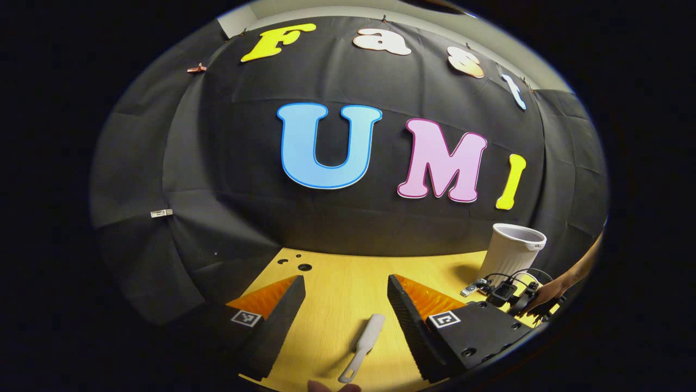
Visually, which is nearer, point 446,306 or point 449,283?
point 446,306

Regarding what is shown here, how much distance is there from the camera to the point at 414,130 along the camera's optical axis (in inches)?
18.94

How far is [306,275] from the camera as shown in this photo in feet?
1.726

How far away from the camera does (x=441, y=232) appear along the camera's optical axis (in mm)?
615

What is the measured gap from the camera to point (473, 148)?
1.611 feet

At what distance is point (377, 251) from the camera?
0.638m

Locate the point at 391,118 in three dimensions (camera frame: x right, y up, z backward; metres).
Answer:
(0.131, 0.282, -0.468)

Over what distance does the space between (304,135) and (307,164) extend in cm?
9.8

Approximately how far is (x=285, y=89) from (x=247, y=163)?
0.997 feet

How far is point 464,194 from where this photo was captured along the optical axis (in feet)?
1.801

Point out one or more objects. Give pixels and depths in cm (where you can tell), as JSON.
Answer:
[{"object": "black cloth wall", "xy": [217, 180], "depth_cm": 51.3}, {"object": "bin", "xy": [515, 251]}]

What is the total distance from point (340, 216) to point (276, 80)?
0.577 m

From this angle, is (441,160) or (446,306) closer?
(446,306)

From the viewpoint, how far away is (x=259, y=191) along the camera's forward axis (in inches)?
20.84

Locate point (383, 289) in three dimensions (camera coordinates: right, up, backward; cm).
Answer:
(11.5, -33.0, -49.0)

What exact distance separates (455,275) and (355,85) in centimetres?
86.6

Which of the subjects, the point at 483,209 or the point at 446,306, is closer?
the point at 446,306

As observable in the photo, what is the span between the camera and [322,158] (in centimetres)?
50.2
